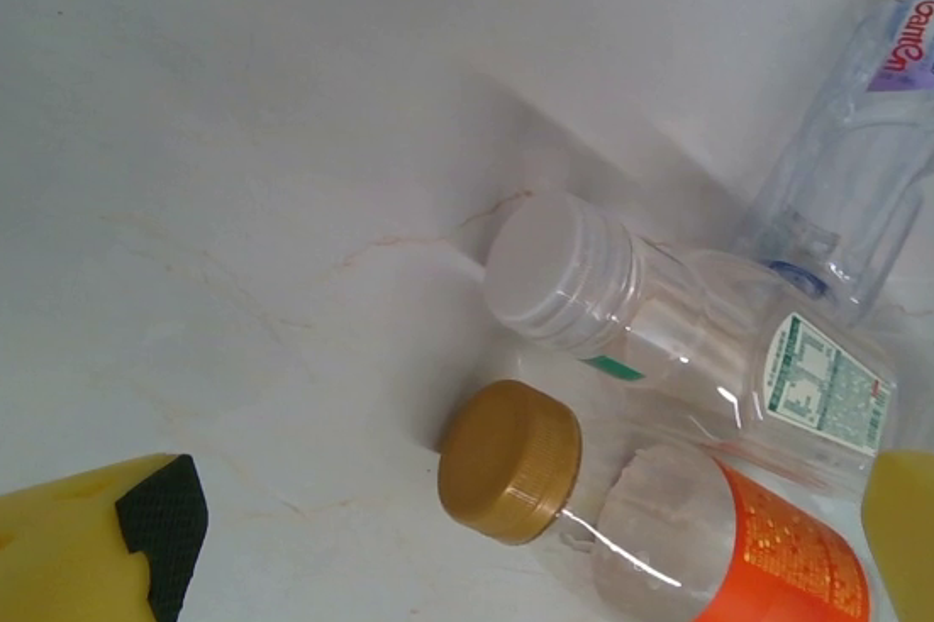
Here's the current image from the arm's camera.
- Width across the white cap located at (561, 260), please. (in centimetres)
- 4.2 centimetres
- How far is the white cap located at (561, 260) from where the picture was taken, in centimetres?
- 16.6 centimetres
